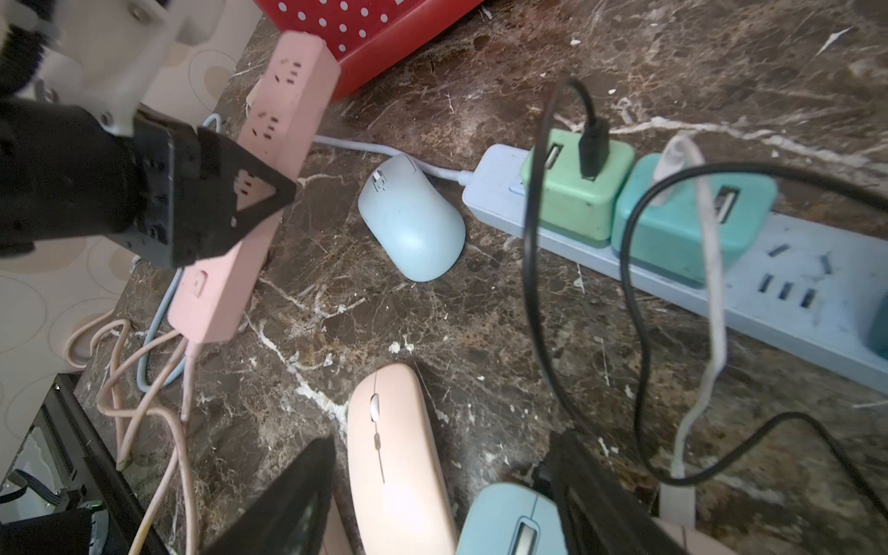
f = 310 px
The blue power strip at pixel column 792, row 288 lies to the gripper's right.
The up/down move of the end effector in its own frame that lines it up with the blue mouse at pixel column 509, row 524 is 2.8 inches down.
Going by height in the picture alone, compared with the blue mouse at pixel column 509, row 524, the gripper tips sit higher.
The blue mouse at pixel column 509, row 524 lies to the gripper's right.
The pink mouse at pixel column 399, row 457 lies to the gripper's left.
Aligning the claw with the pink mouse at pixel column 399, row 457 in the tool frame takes 1.0 inches left and 3.0 inches down.
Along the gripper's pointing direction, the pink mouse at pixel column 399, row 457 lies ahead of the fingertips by 2.0 inches.
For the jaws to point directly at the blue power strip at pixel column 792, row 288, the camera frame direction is up.
